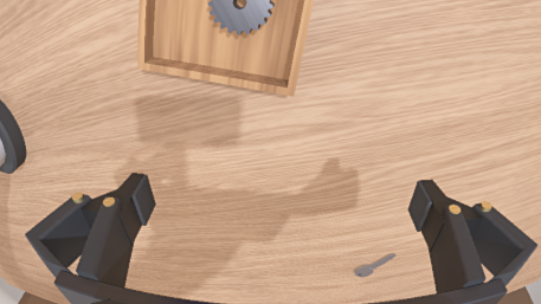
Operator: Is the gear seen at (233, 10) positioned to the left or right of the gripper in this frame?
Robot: It's left for the gear seen at (233, 10).
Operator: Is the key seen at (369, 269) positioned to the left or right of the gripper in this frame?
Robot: It's right for the key seen at (369, 269).
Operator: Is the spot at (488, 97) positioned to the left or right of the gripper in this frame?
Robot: It's right for the spot at (488, 97).
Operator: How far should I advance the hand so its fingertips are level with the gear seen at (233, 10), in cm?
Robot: The gear seen at (233, 10): 7.4 cm.
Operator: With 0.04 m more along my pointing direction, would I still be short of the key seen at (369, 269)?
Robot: Yes
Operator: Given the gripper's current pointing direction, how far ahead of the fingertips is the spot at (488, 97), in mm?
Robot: 78 mm forward.
